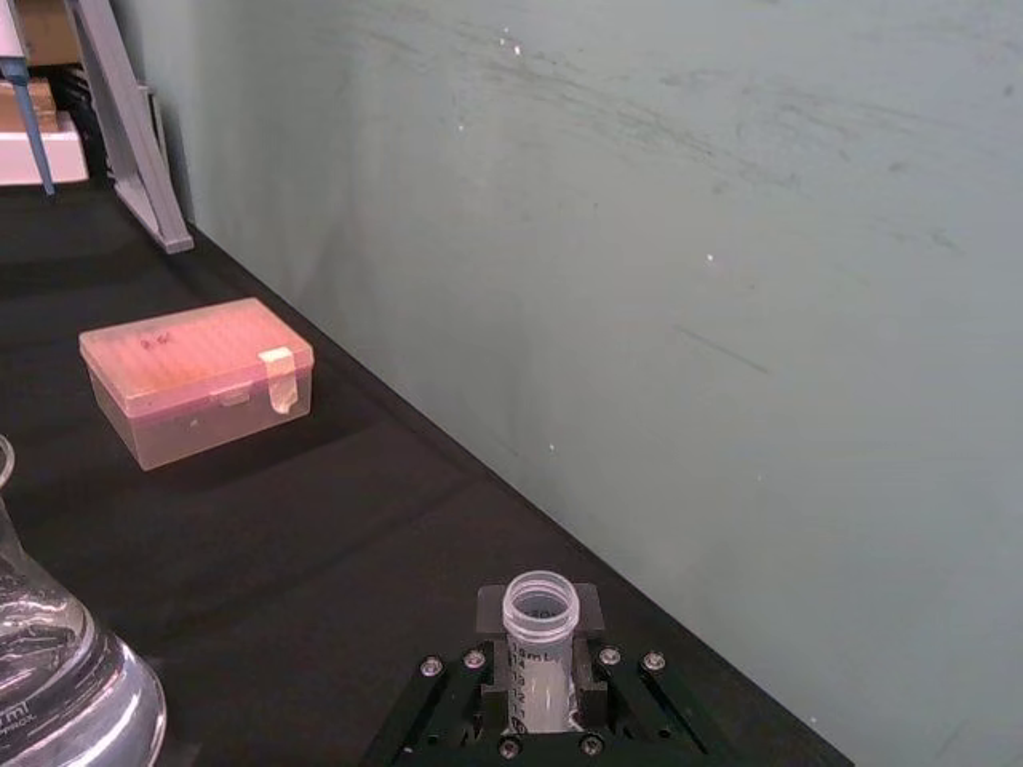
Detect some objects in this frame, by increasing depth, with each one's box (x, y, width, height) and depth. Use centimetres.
clear glass flask: [0, 497, 166, 270], 20.6 cm
white plastic box: [80, 299, 233, 171], 36.7 cm
gray metal stand: [66, 0, 127, 254], 56.5 cm

